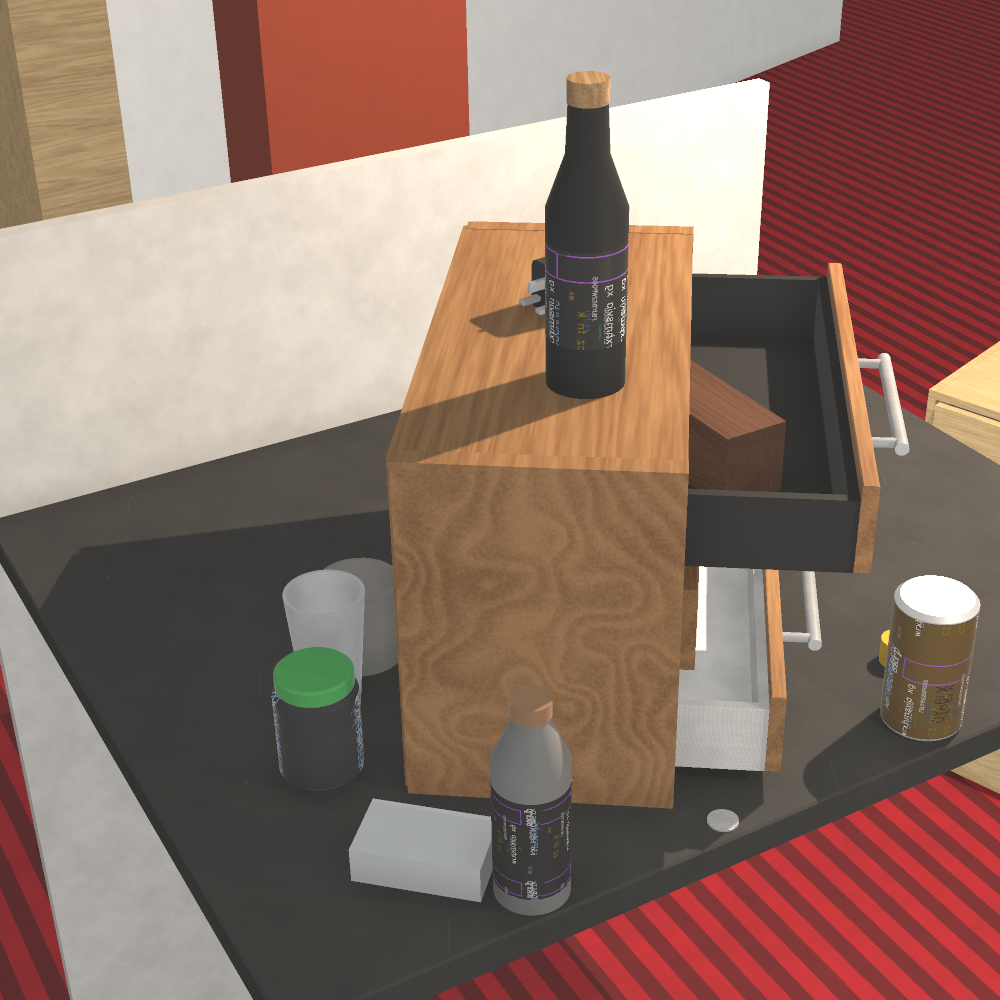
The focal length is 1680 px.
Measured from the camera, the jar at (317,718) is 128 centimeters away.
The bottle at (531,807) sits 115 centimeters from the camera.
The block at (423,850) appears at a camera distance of 122 centimeters.
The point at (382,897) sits 122 centimeters from the camera.
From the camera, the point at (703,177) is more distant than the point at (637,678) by 70 centimeters.
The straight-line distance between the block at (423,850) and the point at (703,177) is 100 centimeters.
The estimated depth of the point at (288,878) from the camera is 124 centimeters.
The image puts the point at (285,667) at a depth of 130 centimeters.
